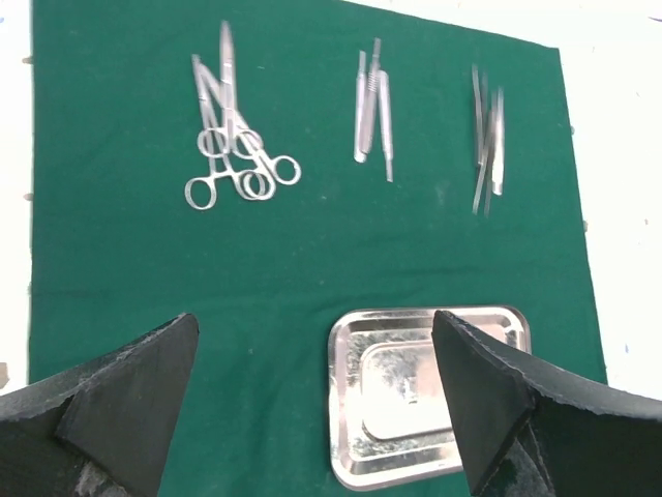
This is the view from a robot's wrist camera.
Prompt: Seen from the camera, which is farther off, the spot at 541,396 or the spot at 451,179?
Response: Farther: the spot at 451,179

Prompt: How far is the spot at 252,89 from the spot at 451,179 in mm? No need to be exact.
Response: I get 236 mm.

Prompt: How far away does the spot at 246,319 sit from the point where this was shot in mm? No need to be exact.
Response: 354 mm.

